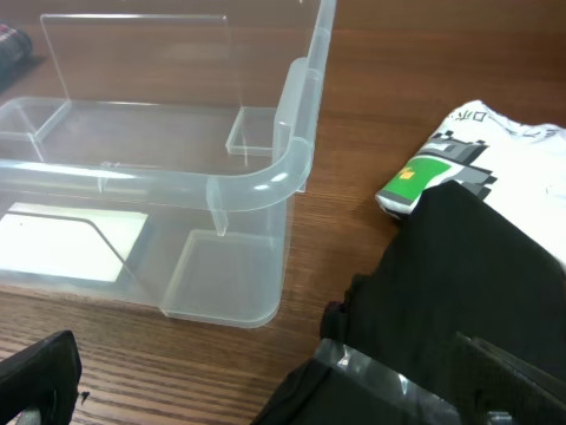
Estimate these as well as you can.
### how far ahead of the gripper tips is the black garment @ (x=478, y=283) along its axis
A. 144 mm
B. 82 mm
B. 82 mm

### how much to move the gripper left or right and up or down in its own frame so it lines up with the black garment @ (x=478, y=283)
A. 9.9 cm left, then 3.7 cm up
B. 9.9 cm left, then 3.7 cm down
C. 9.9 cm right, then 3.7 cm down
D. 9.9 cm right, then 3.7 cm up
C. 9.9 cm right, then 3.7 cm down

